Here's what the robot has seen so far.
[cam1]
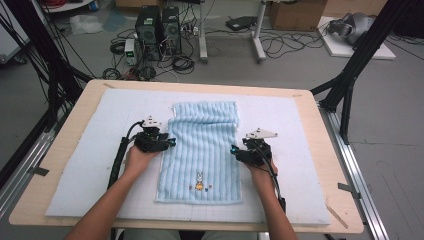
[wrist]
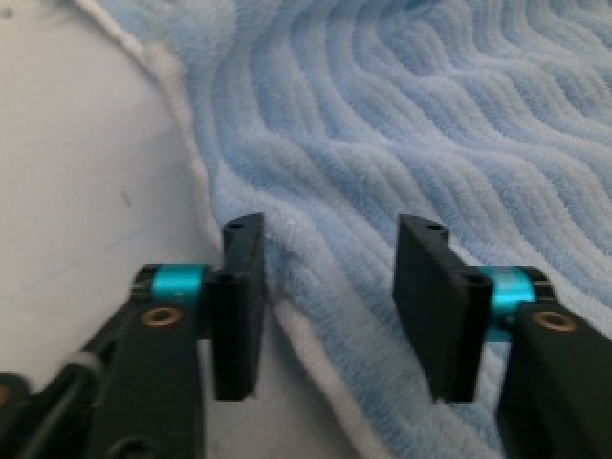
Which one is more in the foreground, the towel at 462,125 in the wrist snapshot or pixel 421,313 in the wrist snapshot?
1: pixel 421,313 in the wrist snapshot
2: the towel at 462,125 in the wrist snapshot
1
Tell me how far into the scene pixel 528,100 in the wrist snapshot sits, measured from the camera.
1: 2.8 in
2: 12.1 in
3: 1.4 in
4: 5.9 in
4
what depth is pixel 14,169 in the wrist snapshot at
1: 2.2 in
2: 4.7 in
2
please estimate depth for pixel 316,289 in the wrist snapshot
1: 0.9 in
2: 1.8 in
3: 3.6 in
3
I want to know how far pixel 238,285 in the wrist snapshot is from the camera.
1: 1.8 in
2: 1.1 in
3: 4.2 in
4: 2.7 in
4
